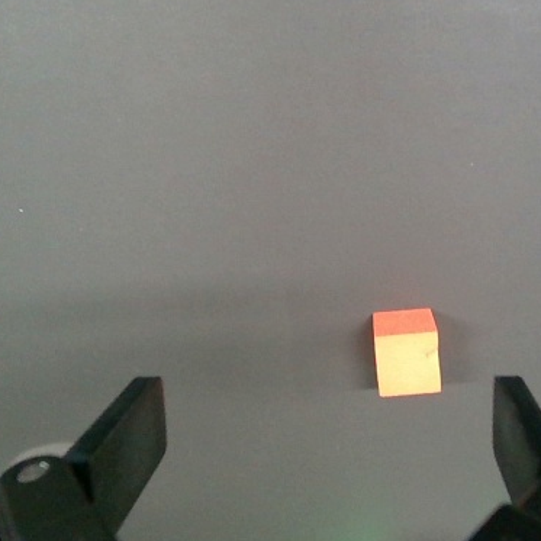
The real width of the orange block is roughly 59 millimeters.
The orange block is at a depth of 541 millimeters.
